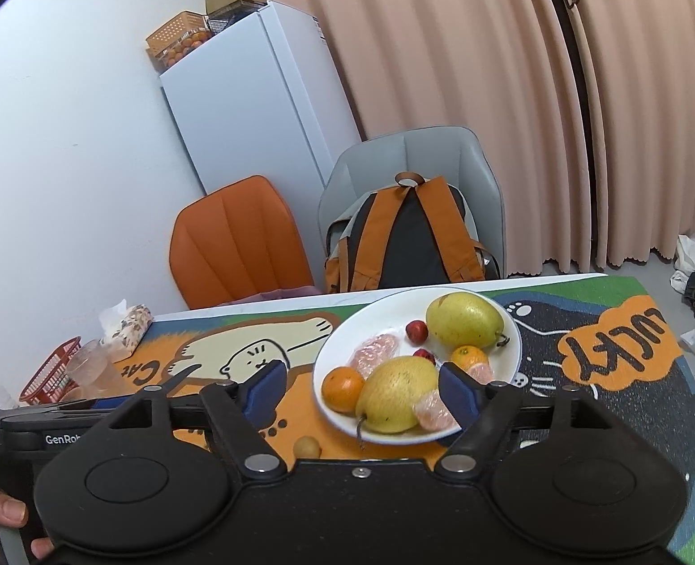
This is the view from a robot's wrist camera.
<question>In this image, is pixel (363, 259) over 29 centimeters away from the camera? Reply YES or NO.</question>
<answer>YES</answer>
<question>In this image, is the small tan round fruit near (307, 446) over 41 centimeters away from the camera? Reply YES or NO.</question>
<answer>NO</answer>
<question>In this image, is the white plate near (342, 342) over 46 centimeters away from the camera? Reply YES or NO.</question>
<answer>NO</answer>
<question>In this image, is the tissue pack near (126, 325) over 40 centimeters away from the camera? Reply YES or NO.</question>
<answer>YES</answer>
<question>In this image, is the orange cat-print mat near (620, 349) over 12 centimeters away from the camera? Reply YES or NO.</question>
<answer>YES</answer>
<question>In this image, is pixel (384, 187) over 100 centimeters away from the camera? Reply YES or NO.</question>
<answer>NO</answer>
